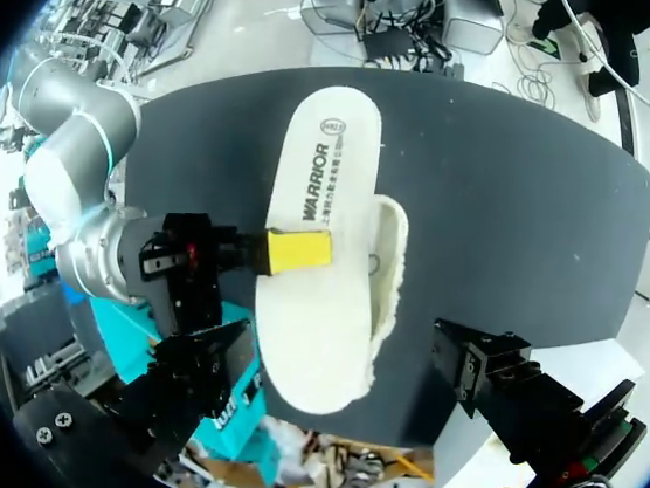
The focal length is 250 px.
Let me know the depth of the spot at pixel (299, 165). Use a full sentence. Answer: Along the camera's viewing axis, the spot at pixel (299, 165) is 16.0cm out.
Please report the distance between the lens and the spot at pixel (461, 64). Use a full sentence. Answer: The camera sees the spot at pixel (461, 64) at a depth of 66.4cm.
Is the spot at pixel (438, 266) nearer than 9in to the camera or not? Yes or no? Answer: no
